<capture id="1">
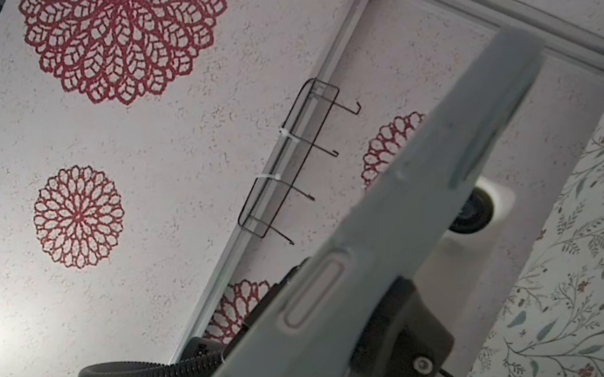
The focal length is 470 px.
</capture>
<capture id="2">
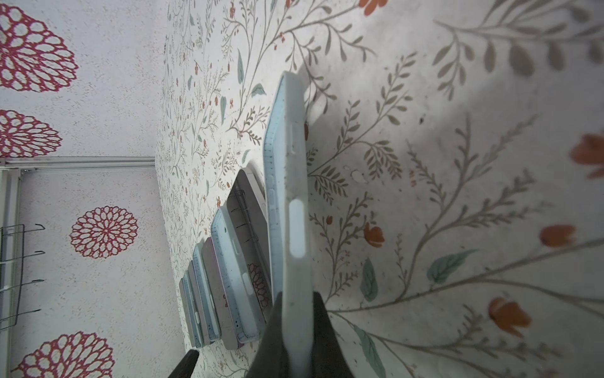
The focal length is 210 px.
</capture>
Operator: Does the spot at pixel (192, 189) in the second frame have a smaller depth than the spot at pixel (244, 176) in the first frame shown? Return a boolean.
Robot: True
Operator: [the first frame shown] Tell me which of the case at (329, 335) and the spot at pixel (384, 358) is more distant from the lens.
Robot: spot at pixel (384, 358)
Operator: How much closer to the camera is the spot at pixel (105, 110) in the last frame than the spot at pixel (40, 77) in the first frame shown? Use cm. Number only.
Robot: 14.5
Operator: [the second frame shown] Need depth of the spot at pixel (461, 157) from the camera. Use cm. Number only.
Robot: 8.4
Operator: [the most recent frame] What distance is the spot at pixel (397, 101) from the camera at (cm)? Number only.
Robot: 10.1
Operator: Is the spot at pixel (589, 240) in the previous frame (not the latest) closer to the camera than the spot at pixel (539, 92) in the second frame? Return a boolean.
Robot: False
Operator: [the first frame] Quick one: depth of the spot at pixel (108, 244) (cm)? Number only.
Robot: 75.4
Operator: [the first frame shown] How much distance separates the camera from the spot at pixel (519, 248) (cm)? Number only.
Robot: 83.1
